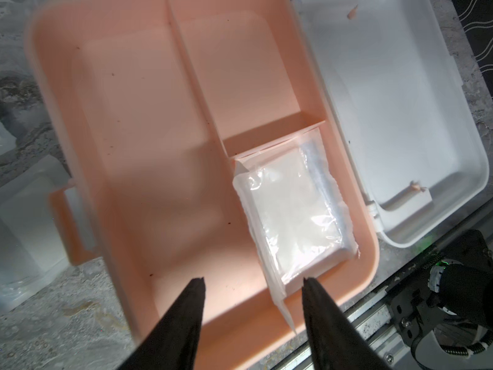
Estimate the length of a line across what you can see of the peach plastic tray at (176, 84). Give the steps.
Real span ≈ 15.3 cm
Opposite edges: (87, 207), (331, 117)
Span in pixels = √((331 - 87)² + (207 - 117)²) = 260 px
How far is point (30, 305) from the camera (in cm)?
20.1
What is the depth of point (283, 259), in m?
0.147
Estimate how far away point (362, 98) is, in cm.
19.5
